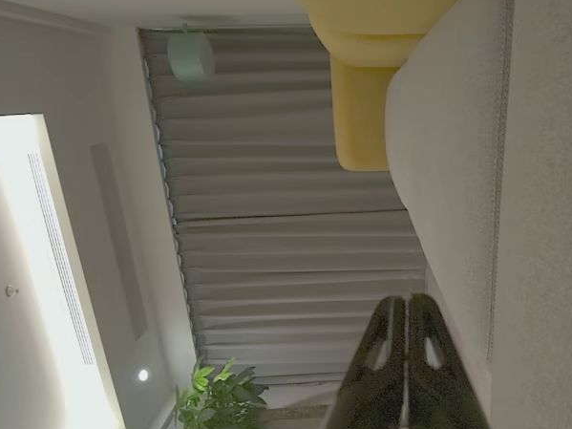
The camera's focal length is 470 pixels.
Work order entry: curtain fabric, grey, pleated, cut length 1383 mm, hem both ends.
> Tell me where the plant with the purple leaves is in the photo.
The plant's leaves are green, not purple, and it is at the bottom of the photo, left of the gripper.
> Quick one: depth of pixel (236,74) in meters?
3.74
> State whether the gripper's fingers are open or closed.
Closed, or nearly so
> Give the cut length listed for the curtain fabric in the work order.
1383 mm
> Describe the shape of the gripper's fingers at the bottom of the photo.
They taper to narrow tips and have elongated openings in them.
